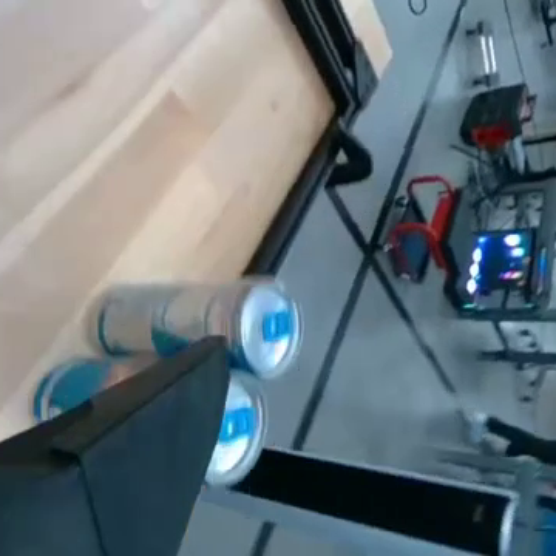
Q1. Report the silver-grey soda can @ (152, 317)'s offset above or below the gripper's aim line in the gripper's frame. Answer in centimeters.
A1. Down: 6.8 cm

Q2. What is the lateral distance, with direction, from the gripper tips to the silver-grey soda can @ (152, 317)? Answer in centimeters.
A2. Left: 12.0 cm

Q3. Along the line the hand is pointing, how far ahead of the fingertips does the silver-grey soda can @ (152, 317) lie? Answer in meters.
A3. 0.169 m

